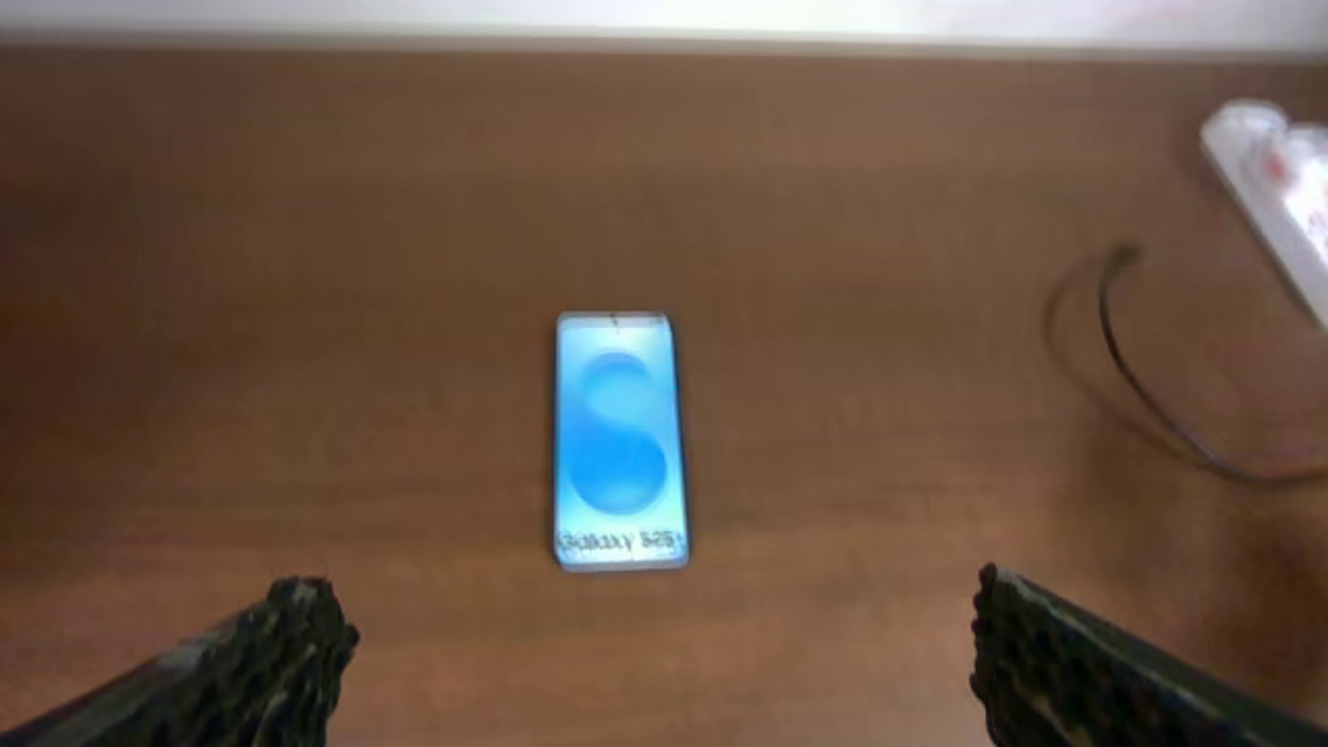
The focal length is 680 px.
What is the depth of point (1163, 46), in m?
0.63
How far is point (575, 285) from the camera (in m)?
0.45
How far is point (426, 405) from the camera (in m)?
0.40
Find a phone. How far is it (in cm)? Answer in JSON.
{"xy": [619, 494], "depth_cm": 38.0}
